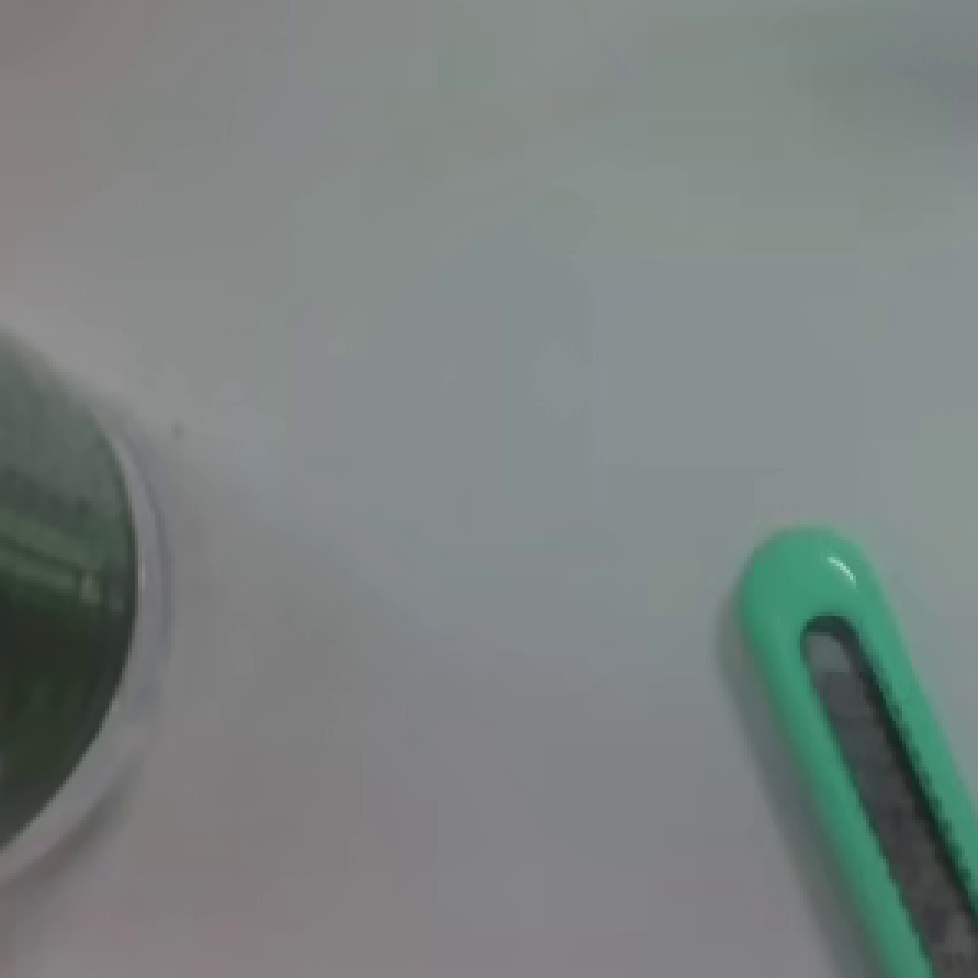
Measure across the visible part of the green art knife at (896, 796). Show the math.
Actual size ≈ 1.5 cm
Opposite edges: (824, 827), (957, 771)
Size in the image = √((957 - 824)² + (827 - 771)²) = 144 px
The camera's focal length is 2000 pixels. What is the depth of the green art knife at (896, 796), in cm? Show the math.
Depth = focal length · actual size / size in the image = 2000 · 1.5 / 144 = 20.8 cm
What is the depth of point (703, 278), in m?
0.230
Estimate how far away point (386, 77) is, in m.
0.237
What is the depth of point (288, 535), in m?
0.223
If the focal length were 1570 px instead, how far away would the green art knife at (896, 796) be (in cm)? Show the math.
Depth = focal length · actual size / size in the image = 1570 · 1.5 / 144 = 16.4 cm
